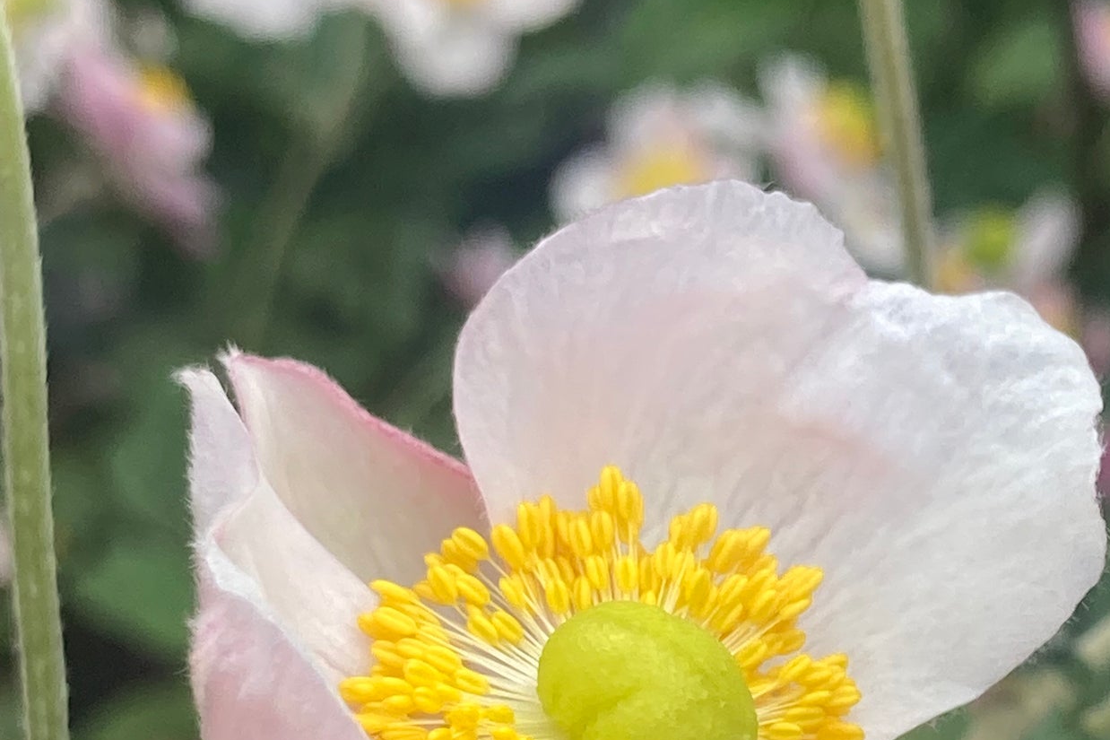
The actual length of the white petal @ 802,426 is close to 3.0 cm.
